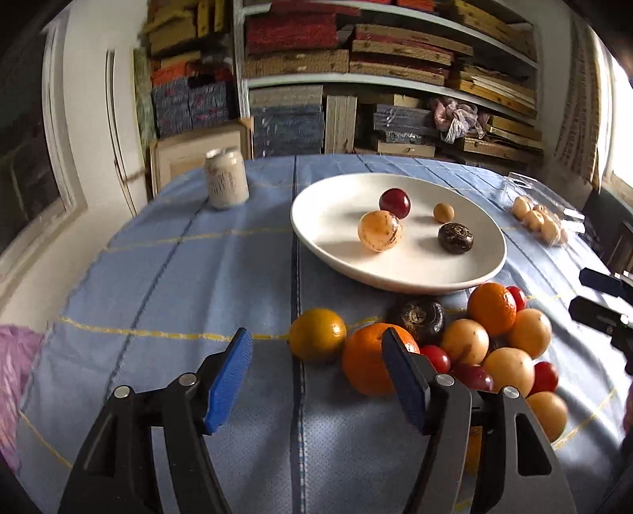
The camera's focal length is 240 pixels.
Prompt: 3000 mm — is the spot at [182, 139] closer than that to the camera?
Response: Yes.

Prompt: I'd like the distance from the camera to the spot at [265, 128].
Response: About 1155 mm.

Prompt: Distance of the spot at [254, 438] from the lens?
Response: About 121 mm.

